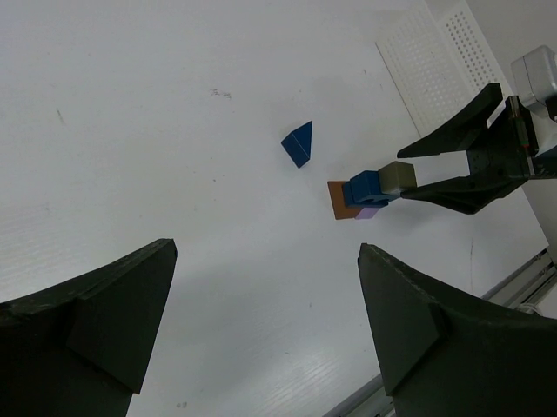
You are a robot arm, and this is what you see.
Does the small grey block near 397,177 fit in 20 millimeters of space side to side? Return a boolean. False
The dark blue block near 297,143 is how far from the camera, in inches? Roughly 16.3 inches.
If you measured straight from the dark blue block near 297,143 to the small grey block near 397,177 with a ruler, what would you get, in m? Roughly 0.123 meters.
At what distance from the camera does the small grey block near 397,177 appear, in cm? Roughly 37.3 centimeters.
